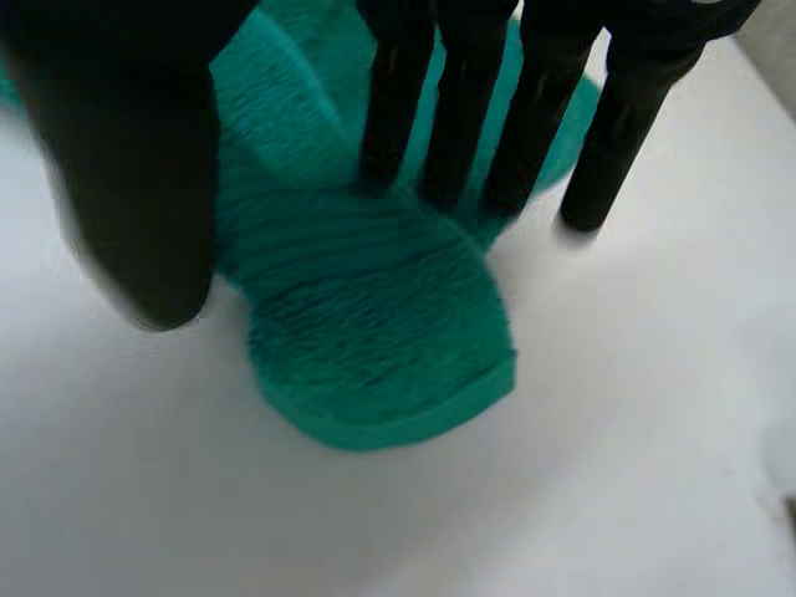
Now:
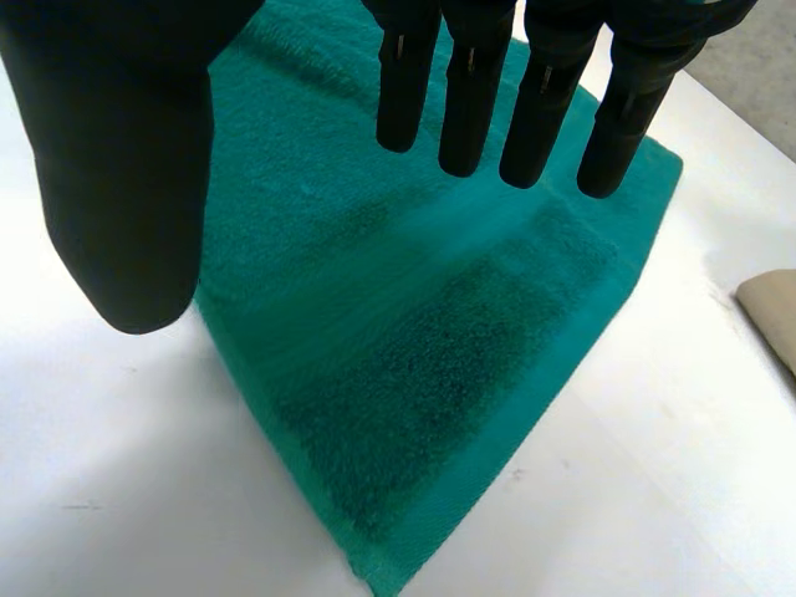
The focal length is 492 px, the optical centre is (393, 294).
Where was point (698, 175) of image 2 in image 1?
[785, 299]
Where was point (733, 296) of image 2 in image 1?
[789, 502]
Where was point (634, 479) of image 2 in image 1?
out of view
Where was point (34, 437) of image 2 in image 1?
out of view
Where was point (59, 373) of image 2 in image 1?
out of view
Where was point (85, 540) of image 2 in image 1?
out of view
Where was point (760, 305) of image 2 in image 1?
out of view
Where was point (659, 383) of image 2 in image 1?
out of view
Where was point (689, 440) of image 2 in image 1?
out of view
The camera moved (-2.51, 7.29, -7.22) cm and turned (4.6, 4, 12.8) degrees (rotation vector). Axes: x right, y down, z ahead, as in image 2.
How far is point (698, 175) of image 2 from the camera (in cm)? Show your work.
Same point in image 1: (785, 299)
Lens distortion: small
Without the rotation = (785, 299) rotated by (-4.6, -4, -12.8) degrees = (727, 258)
Disparity in y = 258 - 175 = 83 px
Pixels from centre = 258 - 294 = -36 px
Depth = (focal length × move down - pixels from centre × move ahead) / disparity = (492 × 7.29 - (-36) × (-7.22)) / 83 = (3586.68 - 259.92) / 83 = 3326.76 / 83 = 40.1 cm
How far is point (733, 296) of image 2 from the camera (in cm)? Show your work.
Same point in image 1: (789, 502)
Lens distortion: small
Without the rotation = (789, 502) rotated by (-4.6, -4, -12.8) degrees = (785, 448)
Disparity in y = 448 - 296 = 152 px
Pixels from centre = 448 - 294 = 154 px
Depth = (focal length × move down - pixels from centre × move ahead) / disparity = (492 × 7.29 - 154 × (-7.22)) / 152 = (3586.68 - (-1111.88)) / 152 = 4698.56 / 152 = 30.9 cm
